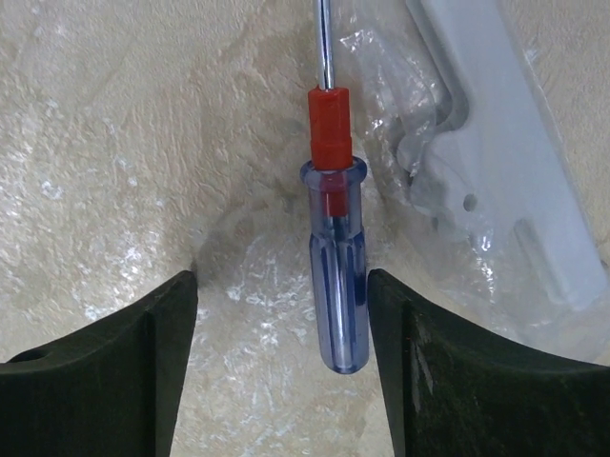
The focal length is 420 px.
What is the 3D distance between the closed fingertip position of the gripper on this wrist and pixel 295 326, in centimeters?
2.7

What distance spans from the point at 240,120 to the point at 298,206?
3.5 cm

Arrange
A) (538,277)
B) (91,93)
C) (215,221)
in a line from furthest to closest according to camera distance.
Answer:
(538,277) → (215,221) → (91,93)

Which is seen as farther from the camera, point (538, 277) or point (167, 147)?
point (538, 277)

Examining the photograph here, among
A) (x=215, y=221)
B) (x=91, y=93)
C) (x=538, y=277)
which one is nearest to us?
(x=91, y=93)

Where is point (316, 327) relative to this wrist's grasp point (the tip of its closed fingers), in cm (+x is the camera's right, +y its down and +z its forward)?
(1.3, 2.2, 1.7)

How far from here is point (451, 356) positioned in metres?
0.08

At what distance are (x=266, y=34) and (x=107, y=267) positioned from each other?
95mm

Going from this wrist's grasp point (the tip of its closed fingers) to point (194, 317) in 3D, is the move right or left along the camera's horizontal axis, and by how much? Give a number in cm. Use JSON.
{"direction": "left", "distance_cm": 3.0}

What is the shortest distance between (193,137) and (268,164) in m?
0.03

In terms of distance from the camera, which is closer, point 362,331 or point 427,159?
point 427,159

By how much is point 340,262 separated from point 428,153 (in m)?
0.04

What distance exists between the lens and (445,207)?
0.422 ft

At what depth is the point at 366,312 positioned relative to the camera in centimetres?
14.8

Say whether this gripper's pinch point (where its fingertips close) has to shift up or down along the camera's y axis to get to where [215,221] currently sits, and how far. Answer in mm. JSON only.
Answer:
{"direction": "up", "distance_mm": 20}

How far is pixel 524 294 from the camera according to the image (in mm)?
172

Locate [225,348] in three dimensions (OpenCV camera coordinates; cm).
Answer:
(-3.2, 4.9, 16.5)

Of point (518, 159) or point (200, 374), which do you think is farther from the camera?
point (200, 374)

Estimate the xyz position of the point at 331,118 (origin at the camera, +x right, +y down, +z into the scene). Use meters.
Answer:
(0.007, -0.032, 0.121)

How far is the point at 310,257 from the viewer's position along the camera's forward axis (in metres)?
0.14

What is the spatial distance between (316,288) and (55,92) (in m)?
0.10

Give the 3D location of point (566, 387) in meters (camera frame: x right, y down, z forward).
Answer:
(0.029, 0.018, 0.046)

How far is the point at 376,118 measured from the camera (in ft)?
0.44

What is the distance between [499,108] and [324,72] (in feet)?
0.17

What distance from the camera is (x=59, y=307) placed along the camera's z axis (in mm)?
149

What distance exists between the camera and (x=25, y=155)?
12.6 centimetres

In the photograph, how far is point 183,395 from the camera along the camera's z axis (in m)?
0.17
